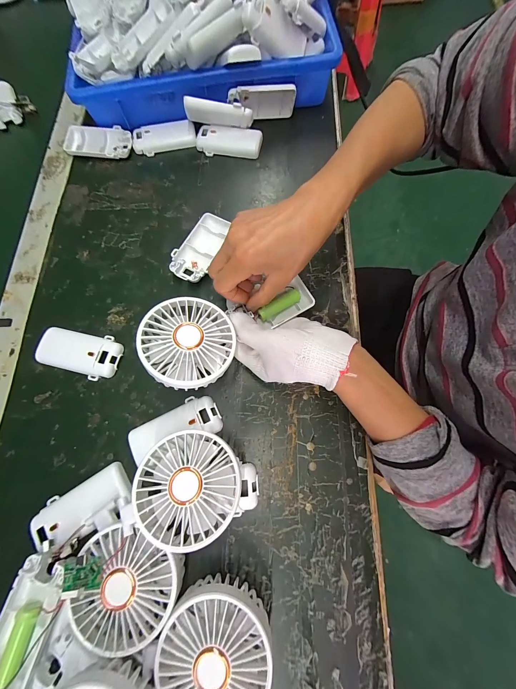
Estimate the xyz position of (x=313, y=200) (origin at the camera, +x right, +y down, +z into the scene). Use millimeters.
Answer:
(47, -122, 221)

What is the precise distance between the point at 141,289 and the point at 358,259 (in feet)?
3.707

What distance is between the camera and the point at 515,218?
233 mm

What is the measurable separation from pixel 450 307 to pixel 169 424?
12.78 inches

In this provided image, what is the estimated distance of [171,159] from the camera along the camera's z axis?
0.388m

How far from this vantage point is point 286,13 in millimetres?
317

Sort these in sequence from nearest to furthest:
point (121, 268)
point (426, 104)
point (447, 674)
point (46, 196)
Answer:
1. point (426, 104)
2. point (121, 268)
3. point (46, 196)
4. point (447, 674)

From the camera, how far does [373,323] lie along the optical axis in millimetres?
451

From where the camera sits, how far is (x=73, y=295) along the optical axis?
0.329 meters

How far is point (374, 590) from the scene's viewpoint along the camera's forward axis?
0.236 meters

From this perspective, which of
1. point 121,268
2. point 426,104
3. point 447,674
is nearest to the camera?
point 426,104

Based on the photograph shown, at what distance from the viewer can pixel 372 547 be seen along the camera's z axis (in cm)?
24.5

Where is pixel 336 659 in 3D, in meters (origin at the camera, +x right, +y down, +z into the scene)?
(0.068, 0.272, 0.224)

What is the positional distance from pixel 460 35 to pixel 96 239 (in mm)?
435

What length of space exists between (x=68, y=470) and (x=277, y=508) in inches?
8.58

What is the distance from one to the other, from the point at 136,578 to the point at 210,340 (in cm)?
20.0

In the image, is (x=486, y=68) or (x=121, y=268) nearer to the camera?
(x=486, y=68)

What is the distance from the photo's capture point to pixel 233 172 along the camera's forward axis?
0.373 m

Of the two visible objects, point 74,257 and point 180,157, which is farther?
point 180,157

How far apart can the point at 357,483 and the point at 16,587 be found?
0.314 meters

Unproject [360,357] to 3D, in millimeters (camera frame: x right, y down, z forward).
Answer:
(89, 12, 226)

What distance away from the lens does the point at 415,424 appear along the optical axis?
0.745ft
